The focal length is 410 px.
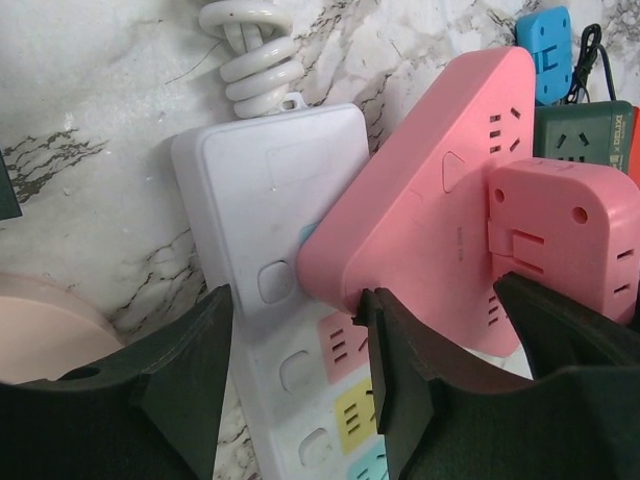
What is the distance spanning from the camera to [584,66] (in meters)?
0.326

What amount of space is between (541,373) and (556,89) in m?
0.245

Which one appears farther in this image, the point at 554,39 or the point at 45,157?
the point at 554,39

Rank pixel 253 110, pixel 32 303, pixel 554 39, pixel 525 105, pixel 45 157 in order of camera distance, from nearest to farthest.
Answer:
pixel 32 303
pixel 45 157
pixel 253 110
pixel 525 105
pixel 554 39

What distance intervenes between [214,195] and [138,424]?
83 millimetres

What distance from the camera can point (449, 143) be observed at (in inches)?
6.16

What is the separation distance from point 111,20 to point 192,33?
2.8cm

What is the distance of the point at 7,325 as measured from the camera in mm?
108

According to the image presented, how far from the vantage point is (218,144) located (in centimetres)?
13.5

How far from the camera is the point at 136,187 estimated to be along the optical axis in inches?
5.94

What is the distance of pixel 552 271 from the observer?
14.7 centimetres

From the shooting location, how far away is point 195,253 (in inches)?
6.62

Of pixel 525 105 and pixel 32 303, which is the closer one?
pixel 32 303

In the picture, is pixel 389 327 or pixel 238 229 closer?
pixel 389 327

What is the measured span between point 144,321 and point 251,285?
0.047 m

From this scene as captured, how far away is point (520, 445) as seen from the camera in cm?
4.8

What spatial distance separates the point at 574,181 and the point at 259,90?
0.112 meters

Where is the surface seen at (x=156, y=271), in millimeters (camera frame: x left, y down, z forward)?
(64, 12, 160)

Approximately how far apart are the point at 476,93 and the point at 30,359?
0.176 metres

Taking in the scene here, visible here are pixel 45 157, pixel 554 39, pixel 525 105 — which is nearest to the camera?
pixel 45 157

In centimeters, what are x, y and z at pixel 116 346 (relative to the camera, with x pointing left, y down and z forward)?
(6.4, 3.3, 12.6)

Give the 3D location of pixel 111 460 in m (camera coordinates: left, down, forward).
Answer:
(0.032, 0.034, 0.061)

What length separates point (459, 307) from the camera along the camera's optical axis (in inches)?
7.06
